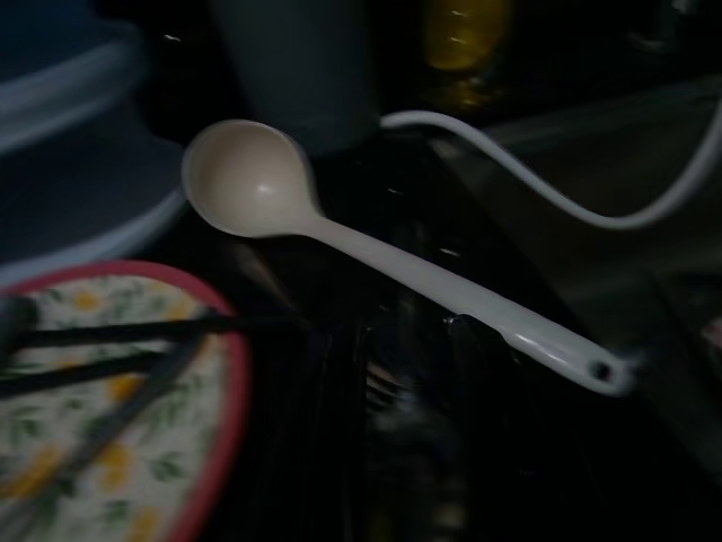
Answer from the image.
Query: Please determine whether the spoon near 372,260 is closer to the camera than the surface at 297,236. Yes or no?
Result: Yes.
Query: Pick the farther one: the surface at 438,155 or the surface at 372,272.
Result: surface at 438,155
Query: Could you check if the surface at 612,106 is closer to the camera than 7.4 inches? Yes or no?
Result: No.
